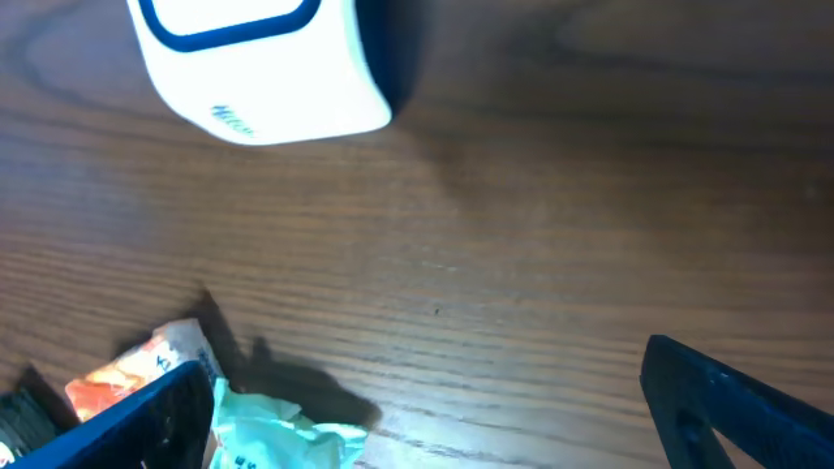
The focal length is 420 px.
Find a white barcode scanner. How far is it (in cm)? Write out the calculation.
Position in the image: (258, 71)
Edge pixels: (149, 72), (369, 72)
Apparent size = 369 - 149 = 220 px
Real size ≈ 8.7 cm
Distance from the camera = focal length · real size / apparent size = 420 · 8.7 / 220 = 16.6 cm
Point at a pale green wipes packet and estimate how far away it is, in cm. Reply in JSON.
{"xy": [270, 438], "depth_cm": 18.7}
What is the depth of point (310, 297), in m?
0.214
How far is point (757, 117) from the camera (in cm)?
16.9
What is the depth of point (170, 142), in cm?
23.3
